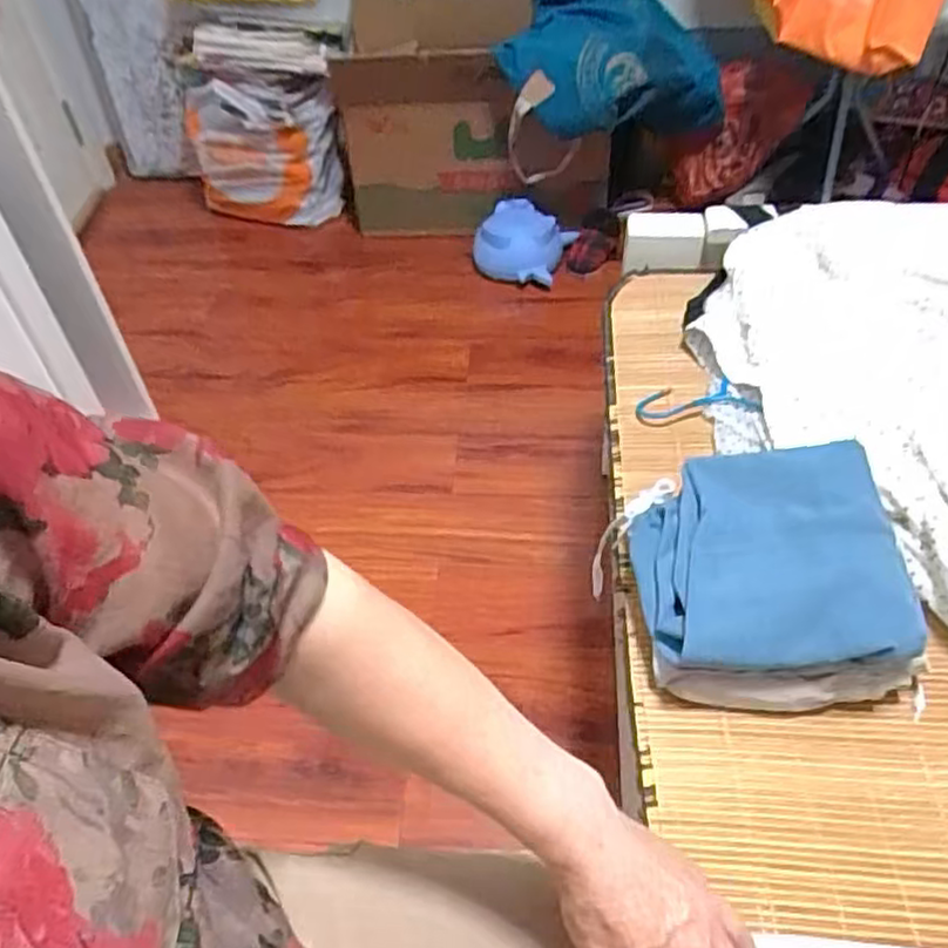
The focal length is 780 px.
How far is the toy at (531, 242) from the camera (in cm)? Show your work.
Opposite edges: (480, 224), (558, 266)
Real span ≈ 20.1 cm
Span in pixels = √((558 - 480)² + (266 - 224)²) = 89 px
Distance = focal length × real span / span in pixels = 780 × 20.1 / 89 = 176.2 cm
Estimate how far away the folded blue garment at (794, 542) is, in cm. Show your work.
Opposite edges: (629, 555), (902, 555)
Real span ≈ 22.8 cm
Span in pixels = 902 - 629 = 273 px
Distance = focal length × real span / span in pixels = 780 × 22.8 / 273 = 65.1 cm
